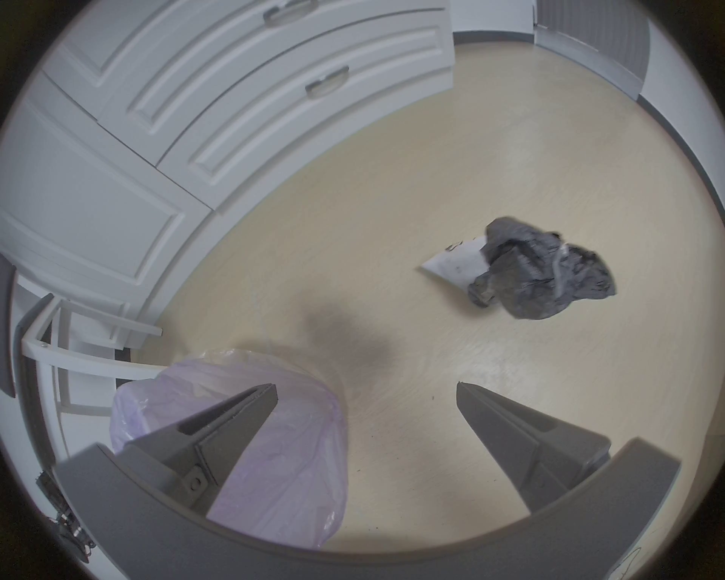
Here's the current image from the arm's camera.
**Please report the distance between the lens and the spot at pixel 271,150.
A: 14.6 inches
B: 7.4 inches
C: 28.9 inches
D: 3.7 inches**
A

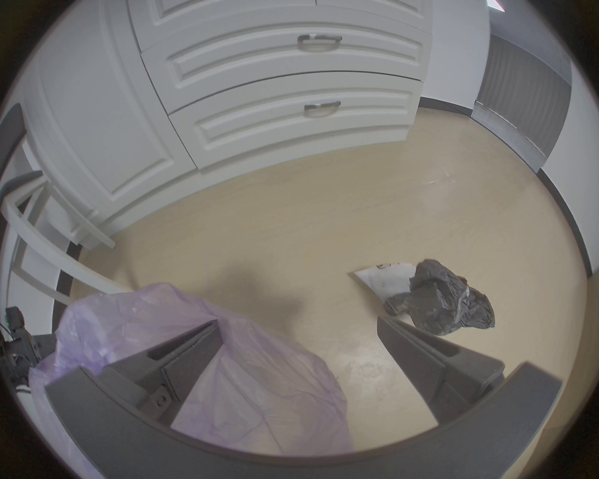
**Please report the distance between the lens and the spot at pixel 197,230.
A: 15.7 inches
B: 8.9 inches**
A

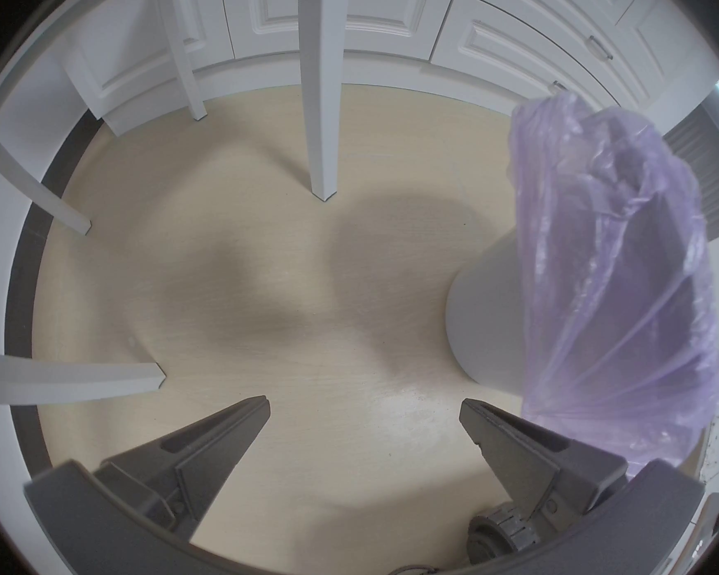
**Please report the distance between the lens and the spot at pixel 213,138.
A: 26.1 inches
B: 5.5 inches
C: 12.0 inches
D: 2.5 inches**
C

